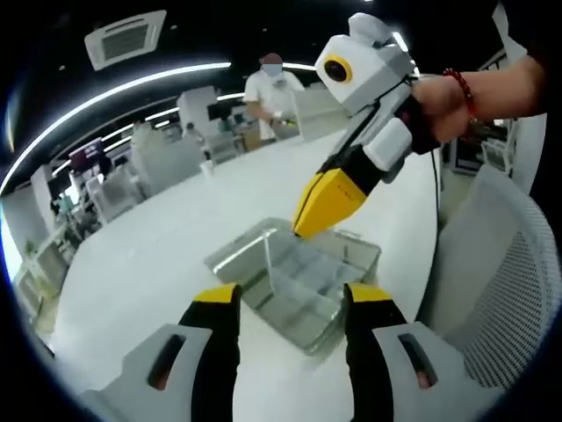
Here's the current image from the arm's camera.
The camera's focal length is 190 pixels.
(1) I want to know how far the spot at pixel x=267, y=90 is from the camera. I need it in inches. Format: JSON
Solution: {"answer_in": 55.0}
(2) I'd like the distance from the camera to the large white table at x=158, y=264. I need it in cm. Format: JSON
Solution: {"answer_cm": 34.2}
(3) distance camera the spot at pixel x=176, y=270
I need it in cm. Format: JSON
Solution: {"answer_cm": 32.1}
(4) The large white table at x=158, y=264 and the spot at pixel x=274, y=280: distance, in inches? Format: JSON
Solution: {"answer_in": 12.0}
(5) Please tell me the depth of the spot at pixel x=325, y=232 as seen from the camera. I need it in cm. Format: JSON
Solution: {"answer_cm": 28.3}
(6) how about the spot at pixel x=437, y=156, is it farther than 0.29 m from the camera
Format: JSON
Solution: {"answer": true}
